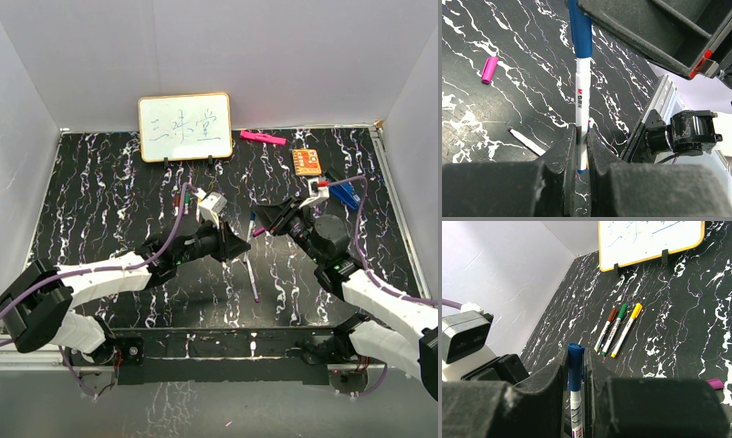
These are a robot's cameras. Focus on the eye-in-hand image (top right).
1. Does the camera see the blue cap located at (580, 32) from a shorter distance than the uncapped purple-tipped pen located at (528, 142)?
yep
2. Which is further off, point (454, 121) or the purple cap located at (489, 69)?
purple cap located at (489, 69)
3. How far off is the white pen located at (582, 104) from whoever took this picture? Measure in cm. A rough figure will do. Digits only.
12
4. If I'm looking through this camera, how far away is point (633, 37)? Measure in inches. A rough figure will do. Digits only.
4
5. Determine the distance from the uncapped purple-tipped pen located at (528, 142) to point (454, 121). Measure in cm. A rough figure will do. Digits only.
10
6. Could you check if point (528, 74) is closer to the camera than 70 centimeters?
yep
